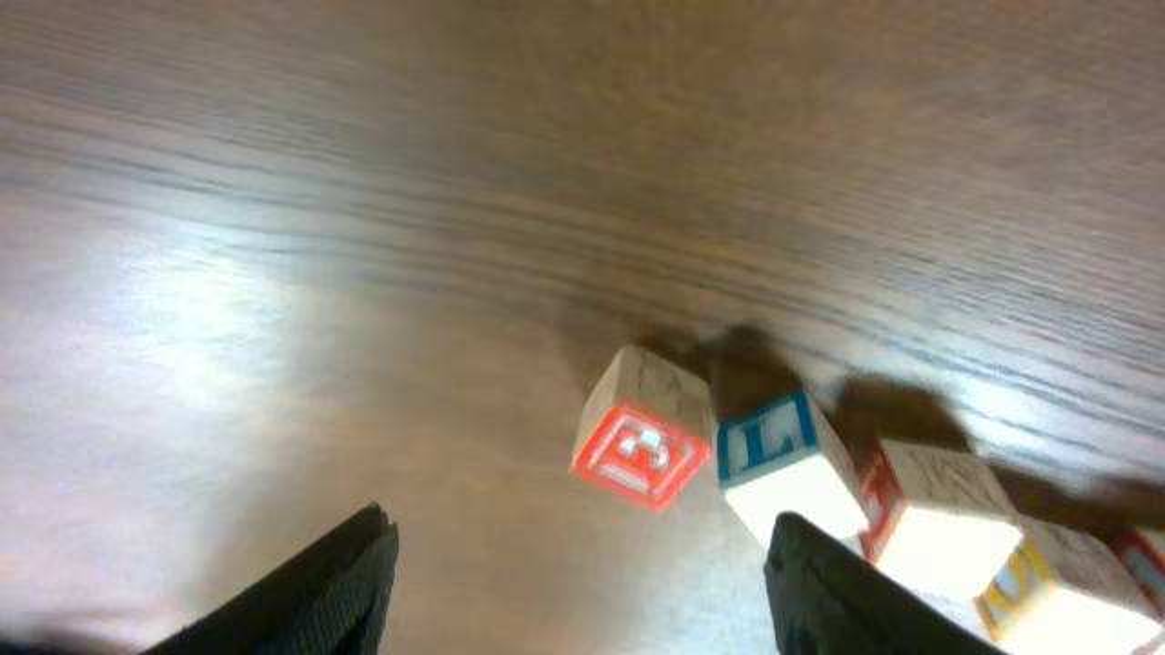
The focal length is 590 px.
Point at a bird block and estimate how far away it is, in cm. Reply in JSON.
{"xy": [648, 424], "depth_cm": 15.8}
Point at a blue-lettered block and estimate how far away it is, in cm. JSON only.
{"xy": [783, 457], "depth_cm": 16.0}
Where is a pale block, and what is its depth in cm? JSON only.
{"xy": [1062, 603], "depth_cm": 16.6}
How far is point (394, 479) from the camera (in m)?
0.228
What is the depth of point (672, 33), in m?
0.139
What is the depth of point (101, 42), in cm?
16.2
